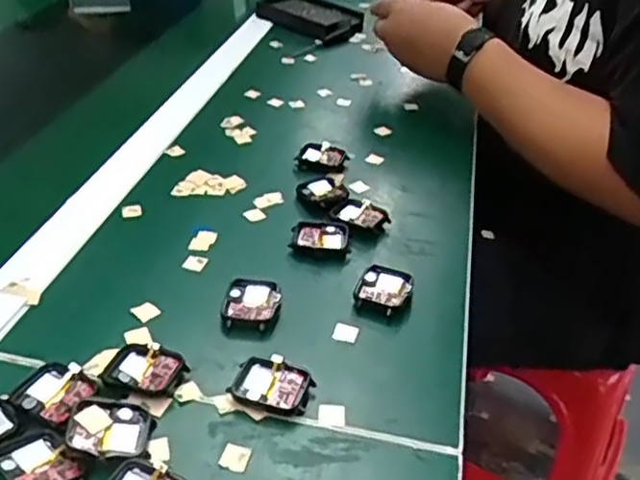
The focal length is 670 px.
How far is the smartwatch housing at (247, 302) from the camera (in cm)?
47.3
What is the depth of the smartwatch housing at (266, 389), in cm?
41.0
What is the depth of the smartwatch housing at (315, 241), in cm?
54.0
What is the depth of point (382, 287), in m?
0.49
